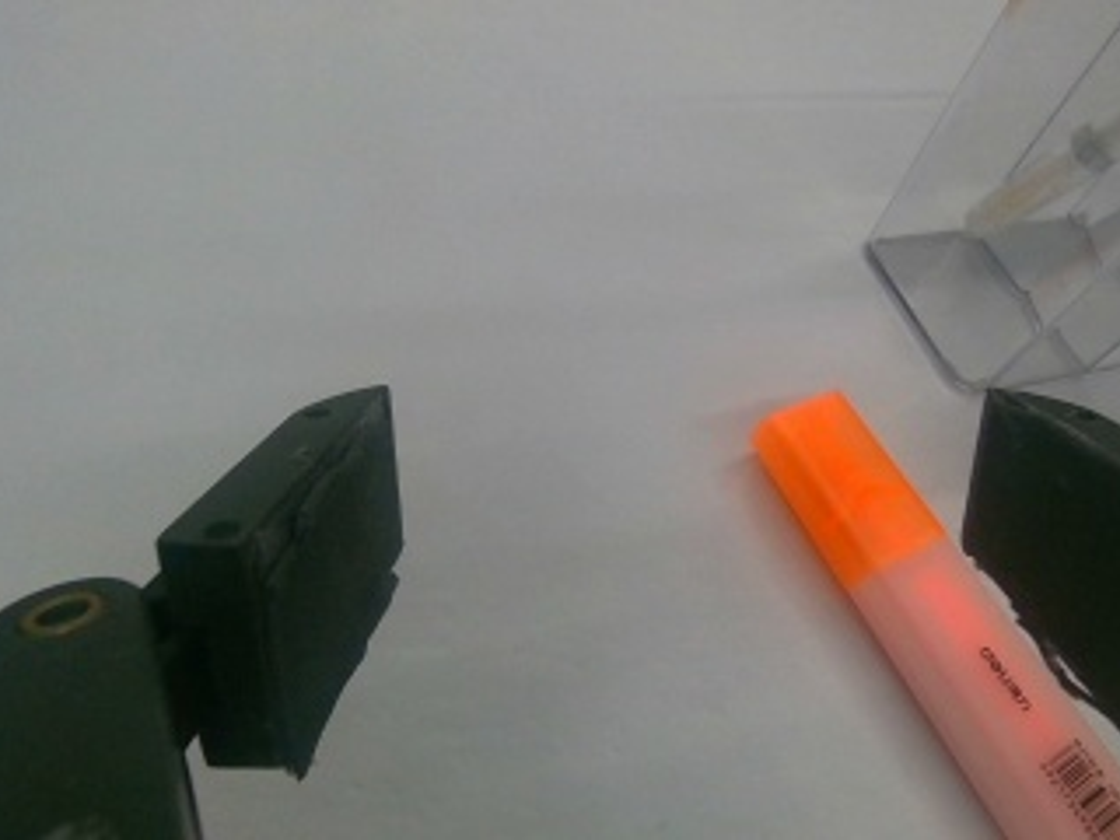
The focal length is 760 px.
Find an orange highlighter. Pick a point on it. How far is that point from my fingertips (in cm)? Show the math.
Where the fingertips would meet: at (674, 463), depth ≈ 11.2 cm
Orange highlighter: at (1055, 792), depth ≈ 12.9 cm
Forward = object depth - fingertip depth = 12.9 - 11.2 = 1.7 cm
Right of the fingertips ≈ 6.7 cm
Down from the fingertips ≈ 5.8 cm
Distance = √(forward² + right² + down²) = √(1.7² + 6.7² + 5.8²) = 9.0 cm
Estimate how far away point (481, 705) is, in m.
0.134
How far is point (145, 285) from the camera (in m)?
0.171
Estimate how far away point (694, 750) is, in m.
0.136
